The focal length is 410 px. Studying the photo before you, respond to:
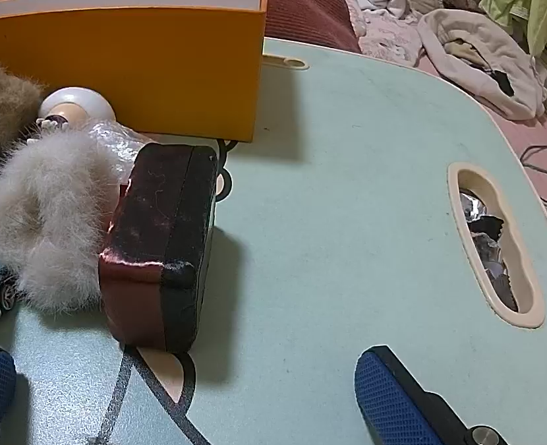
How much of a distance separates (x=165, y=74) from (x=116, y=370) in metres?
0.127

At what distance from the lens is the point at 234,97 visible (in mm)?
181

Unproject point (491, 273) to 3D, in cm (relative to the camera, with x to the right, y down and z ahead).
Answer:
(10.1, 2.2, 16.5)

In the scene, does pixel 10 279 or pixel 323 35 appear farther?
pixel 323 35

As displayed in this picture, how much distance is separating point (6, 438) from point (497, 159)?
0.286 m

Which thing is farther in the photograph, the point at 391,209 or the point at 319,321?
the point at 391,209

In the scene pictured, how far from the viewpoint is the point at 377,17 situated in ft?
2.682

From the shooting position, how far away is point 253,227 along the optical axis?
0.519 feet

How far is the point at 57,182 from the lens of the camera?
102mm

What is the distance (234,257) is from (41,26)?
0.134 meters

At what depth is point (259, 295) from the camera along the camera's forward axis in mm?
136

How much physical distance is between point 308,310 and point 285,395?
3.2 centimetres

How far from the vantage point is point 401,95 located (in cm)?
27.2

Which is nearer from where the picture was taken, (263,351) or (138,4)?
(263,351)

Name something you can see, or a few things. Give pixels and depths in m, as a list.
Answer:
- dark red case (166,242): 0.095 m
- white fur ball (47,216): 0.102 m

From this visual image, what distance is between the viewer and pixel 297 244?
0.155 m

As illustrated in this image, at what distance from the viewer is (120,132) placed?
0.448ft

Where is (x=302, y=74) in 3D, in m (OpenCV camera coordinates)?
(0.023, -0.101, 0.268)
